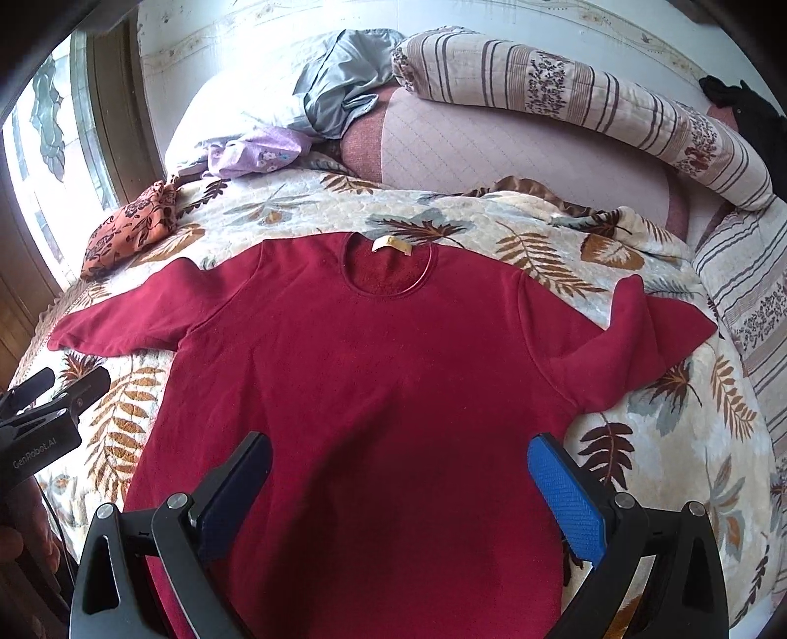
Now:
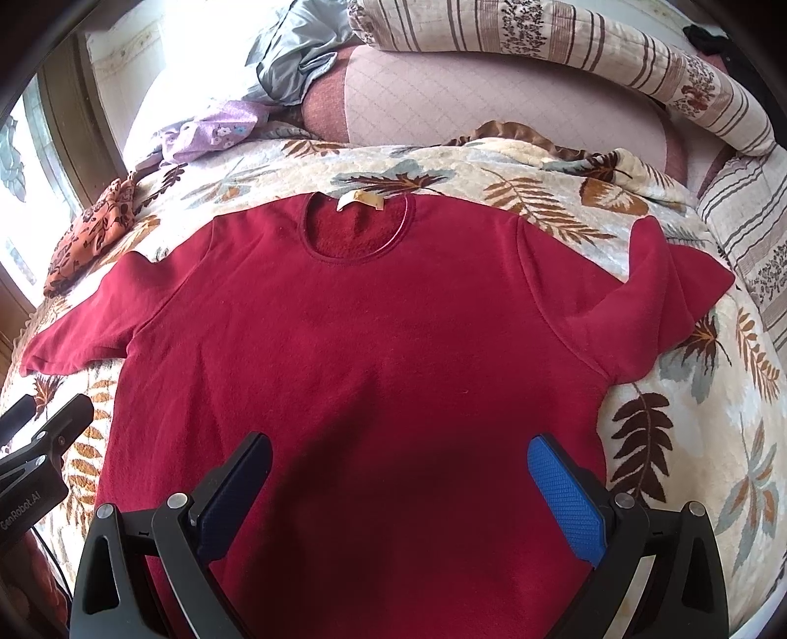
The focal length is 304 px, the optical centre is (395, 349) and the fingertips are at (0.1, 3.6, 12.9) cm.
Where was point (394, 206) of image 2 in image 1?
[419, 253]
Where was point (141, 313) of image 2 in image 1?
[194, 314]
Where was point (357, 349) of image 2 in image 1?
[385, 369]
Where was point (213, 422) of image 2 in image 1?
[262, 415]
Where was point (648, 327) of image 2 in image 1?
[618, 369]
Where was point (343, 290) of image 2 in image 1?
[375, 320]
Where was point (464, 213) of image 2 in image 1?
[477, 265]
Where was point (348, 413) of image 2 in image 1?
[373, 419]
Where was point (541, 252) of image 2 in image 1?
[536, 304]
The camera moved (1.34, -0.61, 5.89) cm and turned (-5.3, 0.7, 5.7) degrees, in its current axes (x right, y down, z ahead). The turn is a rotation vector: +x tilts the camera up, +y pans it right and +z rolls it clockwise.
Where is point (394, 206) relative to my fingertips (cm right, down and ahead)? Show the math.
Match in image 1: (419, 253)
Lens distortion: too large to triangulate
Estimated depth ≈ 27.9 cm
Right of the camera ≈ -0.1 cm
Down from the camera ≈ -14.3 cm
Offset = (right, down, depth) - fingertips = (-0.1, -14.3, 27.9) - (0.1, 3.6, 12.9) = (-0.2, -17.9, 15.0) cm
Between the fingers? no
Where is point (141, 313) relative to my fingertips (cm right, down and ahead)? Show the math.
Match in image 1: (194, 314)
Lens distortion: too large to triangulate
Estimated depth ≈ 20.6 cm
Right of the camera ≈ -23.5 cm
Down from the camera ≈ -3.4 cm
Offset = (right, down, depth) - fingertips = (-23.5, -3.4, 20.6) - (0.1, 3.6, 12.9) = (-23.6, -7.0, 7.7) cm
Between the fingers? no
